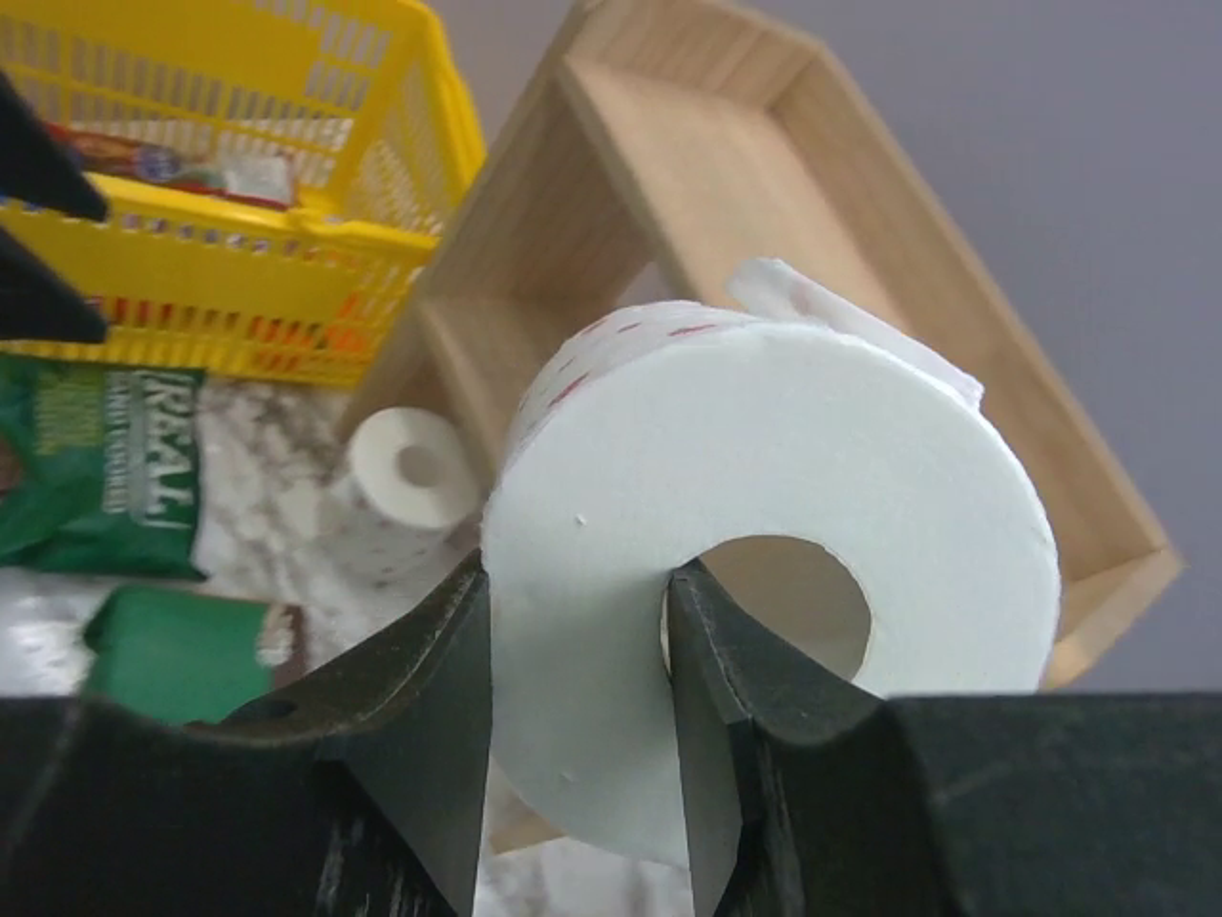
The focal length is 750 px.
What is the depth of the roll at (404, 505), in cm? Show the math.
Physical size: about 10.3 cm
Edge pixels: (348, 449), (441, 542)
Size in the image = sqrt((441 - 348)^2 + (542 - 449)^2) = 132 px
Depth = focal length * physical size / size in the image = 750 * 10.3 / 132 = 58.5 cm
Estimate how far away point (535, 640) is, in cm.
13.9
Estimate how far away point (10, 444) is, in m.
0.515
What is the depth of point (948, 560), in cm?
13.6
